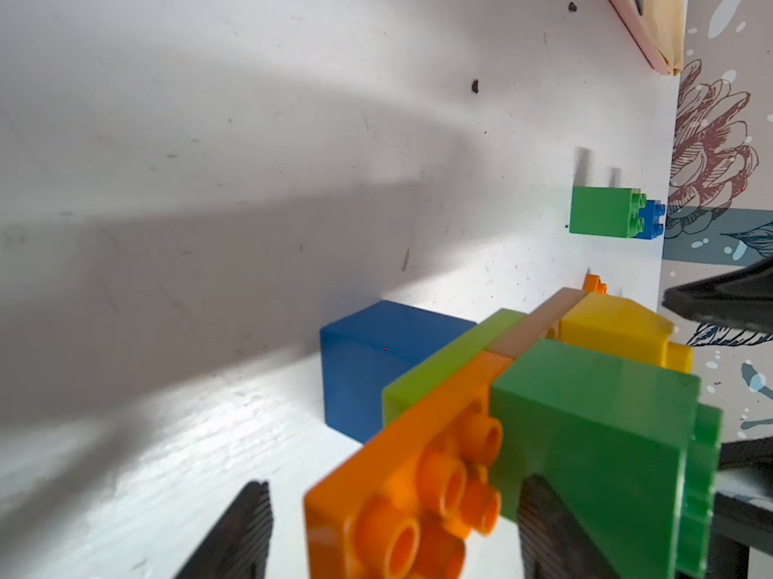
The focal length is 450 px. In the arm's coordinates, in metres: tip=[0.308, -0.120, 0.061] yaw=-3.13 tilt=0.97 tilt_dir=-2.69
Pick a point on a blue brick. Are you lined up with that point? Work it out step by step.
Blue brick: at (376, 365)
Going straight down, the gripper lands at: (391, 497)
Offset right in the picture ~ 0.026 m, ignoring height (the point only appears left of the landing spot because of the viewpoint)
Offset up in the picture ~ 0.014 m
Picture right, in the arm's axes = (cos(yaw), sin(yaw)) = (cos(-3.13), sin(-3.13)) = (-1.000, -0.012)
Picture up, in the arm's axes = (-sin(yaw), cos(yaw)) = (0.012, -1.000)
Move = offset right * picture right + offset up * picture up = 0.026 * (-1.000, -0.012) + 0.014 * (0.012, -1.000) = (-0.026, -0.014) m
New position = tip + move = (0.308, -0.120) + (-0.026, -0.014) = (0.282, -0.134) m
Length of the move = sqrt((-0.026)**2 + (-0.014)**2) = 0.030 m
Lined up (within 0.02 m)? 0.030 >= 0.02, so no
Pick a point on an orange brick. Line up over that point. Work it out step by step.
Orange brick: at (398, 516)
Going straight down, the gripper lands at: (391, 497)
Offset right in the picture ~ -0.015 m
Offset up in the picture ~ 0.010 m, ignoring height (the point only appears below the landing spot because of the viewpoint)
Picture right, in the arm's axes = (cos(yaw), sin(yaw)) = (cos(-3.13), sin(-3.13)) = (-1.000, -0.012)
Picture up, in the arm's axes = (-sin(yaw), cos(yaw)) = (0.012, -1.000)
Move = offset right * picture right + offset up * picture up = -0.015 * (-1.000, -0.012) + 0.010 * (0.012, -1.000) = (0.015, -0.010) m
New position = tip + move = (0.308, -0.120) + (0.015, -0.010) = (0.323, -0.130) m
Length of the move = sqrt(0.015**2 + (-0.010)**2) = 0.018 m
Lined up already (within 0.02 m)? 0.018 < 0.02, so yes
